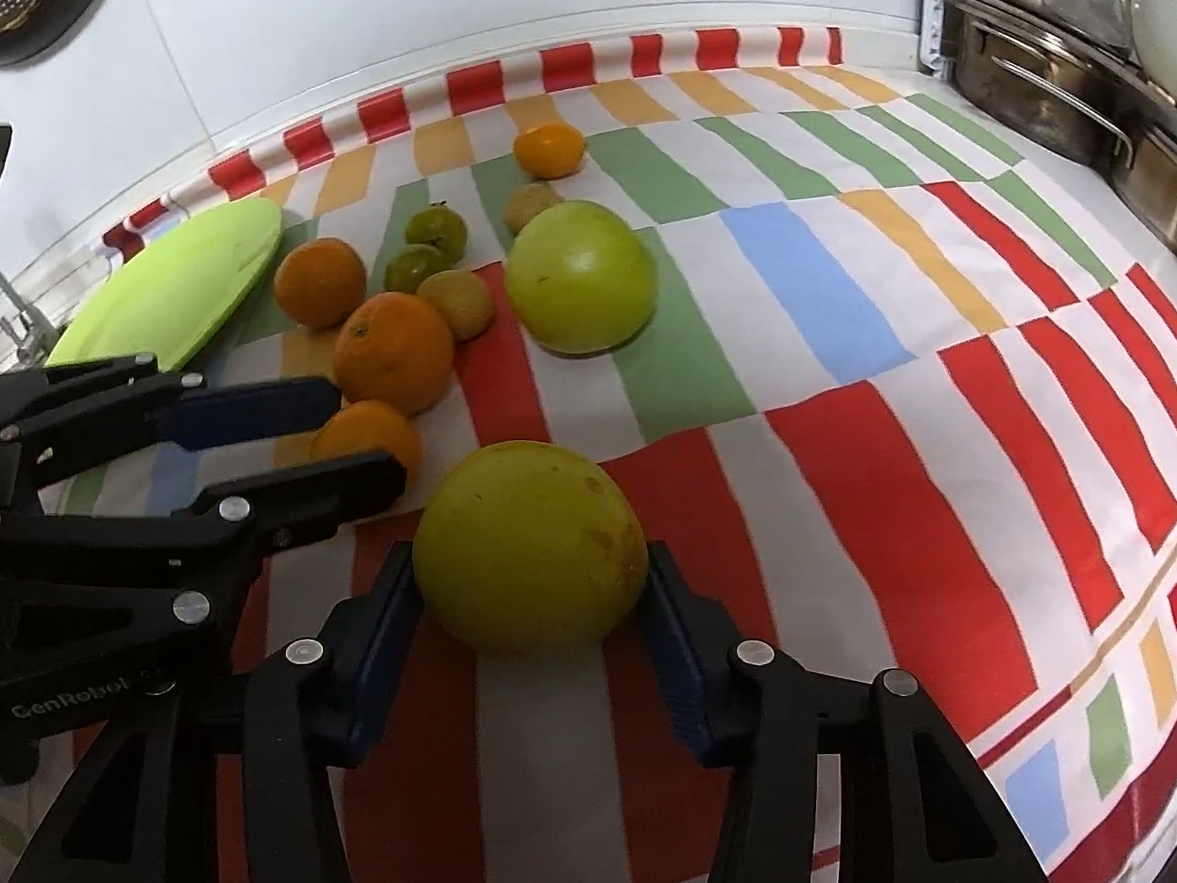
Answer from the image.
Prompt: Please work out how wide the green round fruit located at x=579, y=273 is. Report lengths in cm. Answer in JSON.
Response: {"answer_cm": 4.5}

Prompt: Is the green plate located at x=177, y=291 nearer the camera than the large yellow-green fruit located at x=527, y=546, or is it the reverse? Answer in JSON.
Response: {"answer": "large yellow-green fruit"}

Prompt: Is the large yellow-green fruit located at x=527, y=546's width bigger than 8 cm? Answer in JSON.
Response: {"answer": false}

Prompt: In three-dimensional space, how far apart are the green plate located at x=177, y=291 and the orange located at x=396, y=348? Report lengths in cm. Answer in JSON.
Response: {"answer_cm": 23.5}

